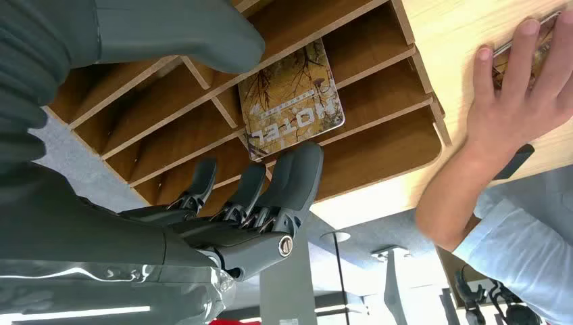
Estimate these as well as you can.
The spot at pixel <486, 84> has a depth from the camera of 11.1 in.
